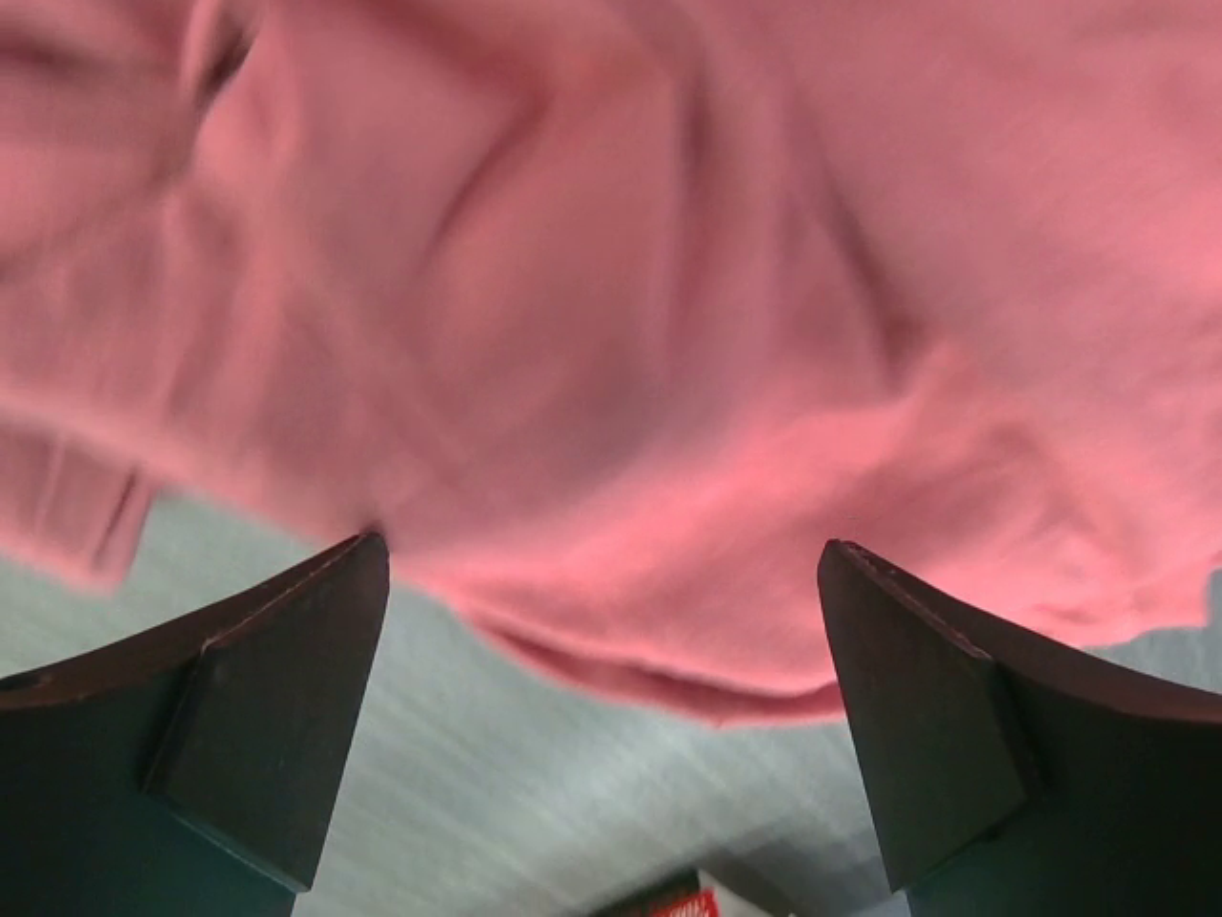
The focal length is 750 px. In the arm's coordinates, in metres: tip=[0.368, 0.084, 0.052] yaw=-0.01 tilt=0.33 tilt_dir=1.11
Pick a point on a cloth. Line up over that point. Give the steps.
Cloth: at (617, 300)
Where the gripper would land: (588, 494)
Error right in the picture ≈ 0.007 m
Error up in the picture ≈ 0.042 m
Picture right, in the arm's axes = (cos(yaw), sin(yaw)) = (cos(-0.01), sin(-0.01)) = (1.000, -0.010)
Picture up, in the arm's axes = (-sin(yaw), cos(yaw)) = (0.010, 1.000)
Move = error right × picture right + error up × picture up = 0.007 × (1.000, -0.010) + 0.042 × (0.010, 1.000) = (0.007, 0.042) m
New position = tip + move = (0.368, 0.084) + (0.007, 0.042) = (0.375, 0.126) m
Length of the move = √(0.007² + 0.042²) = 0.043 m
Already lined up (within 0.02 m)? 0.043 ≥ 0.02, so no
